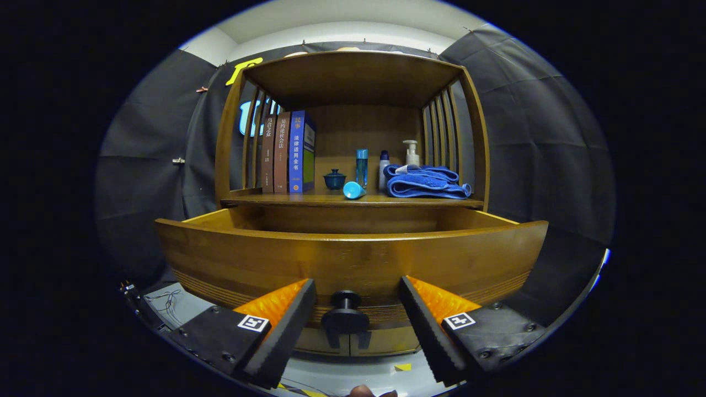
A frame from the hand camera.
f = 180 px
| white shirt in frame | No |
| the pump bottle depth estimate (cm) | 54 |
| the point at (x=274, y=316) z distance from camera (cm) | 8 |
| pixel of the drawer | (x=353, y=257) |
